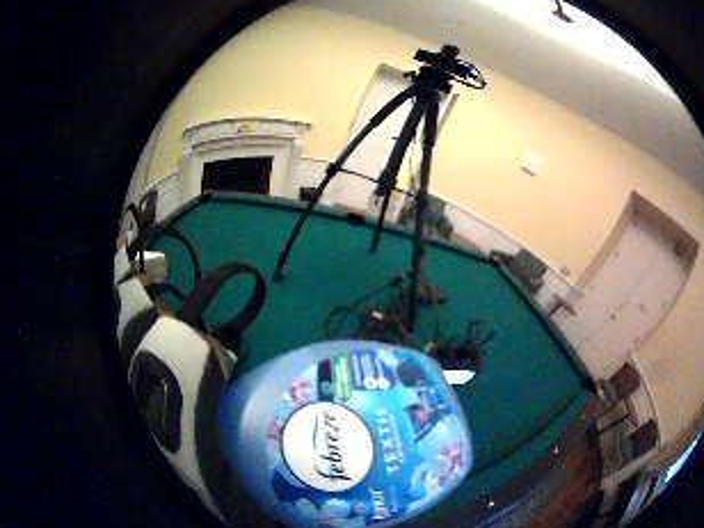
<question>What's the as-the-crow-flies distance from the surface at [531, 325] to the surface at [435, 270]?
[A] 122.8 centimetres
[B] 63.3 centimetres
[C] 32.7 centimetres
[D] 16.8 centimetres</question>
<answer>B</answer>
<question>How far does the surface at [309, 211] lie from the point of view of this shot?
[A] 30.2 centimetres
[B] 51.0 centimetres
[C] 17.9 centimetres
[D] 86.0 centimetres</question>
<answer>B</answer>
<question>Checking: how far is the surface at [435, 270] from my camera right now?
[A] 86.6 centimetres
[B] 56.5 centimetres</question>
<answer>A</answer>
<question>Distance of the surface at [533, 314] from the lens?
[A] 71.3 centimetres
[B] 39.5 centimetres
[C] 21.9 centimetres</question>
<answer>A</answer>
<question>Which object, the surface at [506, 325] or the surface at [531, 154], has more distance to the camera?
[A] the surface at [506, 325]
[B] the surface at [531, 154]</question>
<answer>B</answer>
